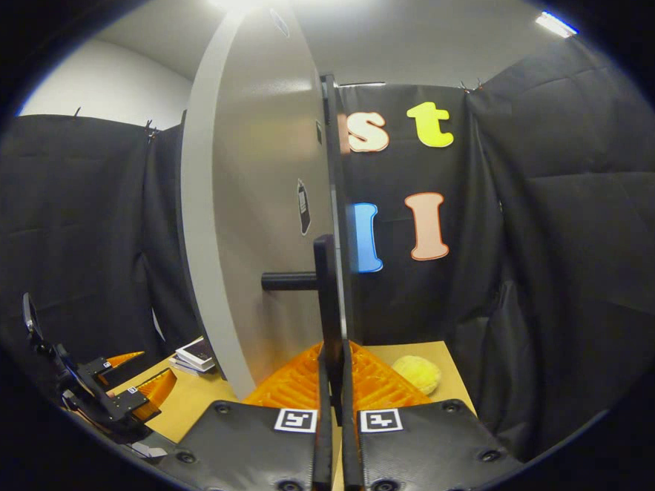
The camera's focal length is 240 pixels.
Query: Could you check which is nearer to the camera, the point at (340,154) or the point at (415,326)?
Result: point at (340,154)
Query: So how far away from us is the point at (196,205) in this picture? Report lengths in mm. No need to be exact. Number only.
Result: 78
Query: What distance is the point at (417,70) from the camera at? Report lengths in mm. No need to be exact. Number only.
Result: 876
Query: How far is the point at (486,305) from me, looking through this camera? Report lengths in mm. No need to be exact. Number only.
Result: 836
Query: From where this photo was taken, how far away is the point at (382,196)? Report lengths in mm. No need to be exact. Number only.
Result: 937
Query: Need depth of the point at (432,122) from the camera. Report lengths in mm. No need to be exact. Number only.
Result: 879
Query: Distance, the point at (196,205) to the point at (486,305)? Report lengths in mm. No need to be exact. Number only.
Result: 1109
